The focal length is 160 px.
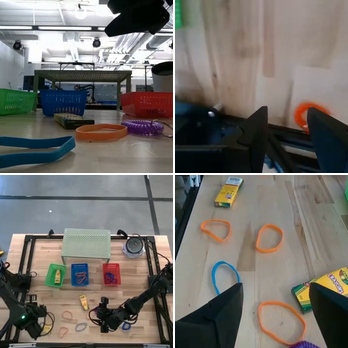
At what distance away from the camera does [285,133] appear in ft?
0.80

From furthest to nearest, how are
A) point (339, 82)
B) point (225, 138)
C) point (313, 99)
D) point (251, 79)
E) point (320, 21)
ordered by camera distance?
1. point (251, 79)
2. point (313, 99)
3. point (339, 82)
4. point (320, 21)
5. point (225, 138)

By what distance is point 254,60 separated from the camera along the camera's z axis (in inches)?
8.64

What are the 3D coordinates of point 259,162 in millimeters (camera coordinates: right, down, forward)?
(-1, 37, 76)

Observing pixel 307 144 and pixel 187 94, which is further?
pixel 187 94

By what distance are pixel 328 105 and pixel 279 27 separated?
0.404 ft

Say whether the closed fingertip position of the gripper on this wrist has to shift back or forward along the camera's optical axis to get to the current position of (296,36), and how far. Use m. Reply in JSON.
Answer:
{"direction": "forward", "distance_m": 0.077}

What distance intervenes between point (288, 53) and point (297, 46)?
0.048 feet

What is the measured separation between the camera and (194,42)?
0.788ft

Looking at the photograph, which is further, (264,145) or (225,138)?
(264,145)

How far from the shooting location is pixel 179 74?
0.920 ft

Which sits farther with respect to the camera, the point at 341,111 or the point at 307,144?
the point at 307,144

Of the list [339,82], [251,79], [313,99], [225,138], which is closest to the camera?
[225,138]

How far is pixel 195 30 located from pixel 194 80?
8.6 cm

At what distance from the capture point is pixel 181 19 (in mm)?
229

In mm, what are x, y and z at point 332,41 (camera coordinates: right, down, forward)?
(82, -52, 174)

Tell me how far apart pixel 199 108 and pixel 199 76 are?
5.4cm

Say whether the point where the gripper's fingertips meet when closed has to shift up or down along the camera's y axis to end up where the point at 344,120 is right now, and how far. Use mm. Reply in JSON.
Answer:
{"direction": "down", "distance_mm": 28}

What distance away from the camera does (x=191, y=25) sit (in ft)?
0.75

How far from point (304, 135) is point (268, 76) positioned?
107 mm

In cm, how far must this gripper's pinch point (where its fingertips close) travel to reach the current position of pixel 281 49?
11.3

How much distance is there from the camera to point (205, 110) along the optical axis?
0.27 metres

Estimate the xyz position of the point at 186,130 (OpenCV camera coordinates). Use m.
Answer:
(-0.125, 0.074, 0.268)

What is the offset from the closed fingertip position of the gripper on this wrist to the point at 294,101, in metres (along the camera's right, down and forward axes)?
(0.030, 0.002, 0.118)

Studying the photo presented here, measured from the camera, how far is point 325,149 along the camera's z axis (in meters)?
0.07

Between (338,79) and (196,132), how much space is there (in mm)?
248

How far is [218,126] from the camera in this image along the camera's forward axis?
0.27 m
